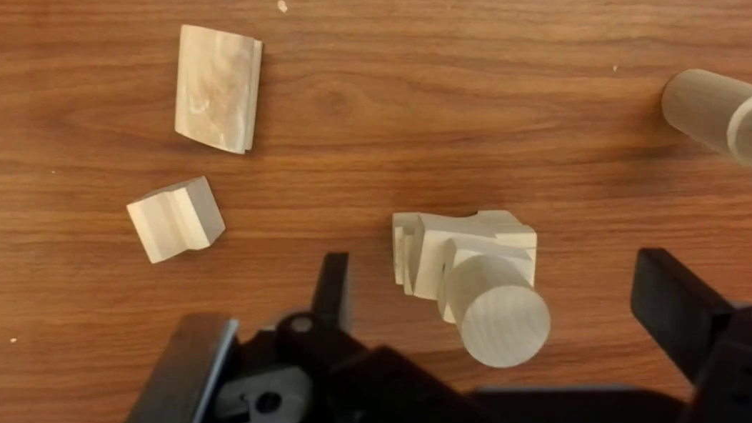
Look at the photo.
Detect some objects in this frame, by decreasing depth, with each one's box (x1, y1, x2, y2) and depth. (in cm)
1. wooden block: [392, 212, 418, 285], 25.7 cm
2. wooden block: [127, 176, 225, 263], 24.7 cm
3. wooden block: [175, 25, 262, 154], 22.9 cm
4. wooden block: [408, 213, 496, 299], 20.8 cm
5. wooden block: [437, 237, 535, 323], 19.3 cm
6. wooden cylinder: [443, 255, 550, 367], 16.4 cm

